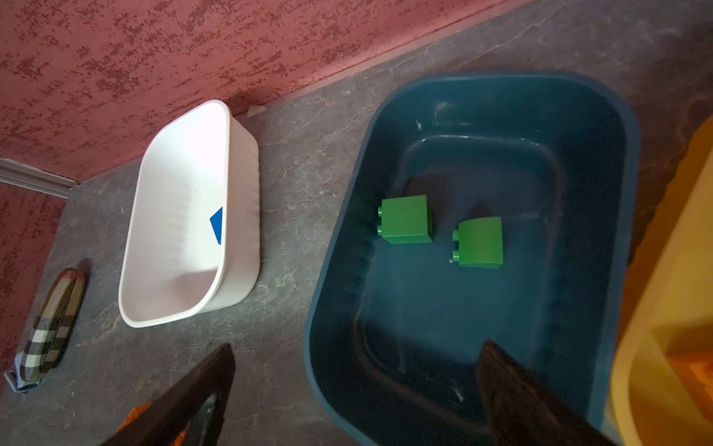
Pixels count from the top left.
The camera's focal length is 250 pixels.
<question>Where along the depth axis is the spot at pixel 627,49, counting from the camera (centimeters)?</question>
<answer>The camera is 20.7 cm from the spot at pixel 627,49.</answer>
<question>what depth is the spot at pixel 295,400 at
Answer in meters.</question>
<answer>That's 0.240 m.</answer>
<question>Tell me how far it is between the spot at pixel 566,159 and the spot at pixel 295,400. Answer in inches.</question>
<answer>Around 12.0 in, point to point.</answer>
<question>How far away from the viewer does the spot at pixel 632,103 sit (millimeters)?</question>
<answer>About 196 mm.</answer>
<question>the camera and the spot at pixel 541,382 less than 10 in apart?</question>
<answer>Yes.</answer>
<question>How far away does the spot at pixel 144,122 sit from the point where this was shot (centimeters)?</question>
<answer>I'd estimate 43.6 cm.</answer>
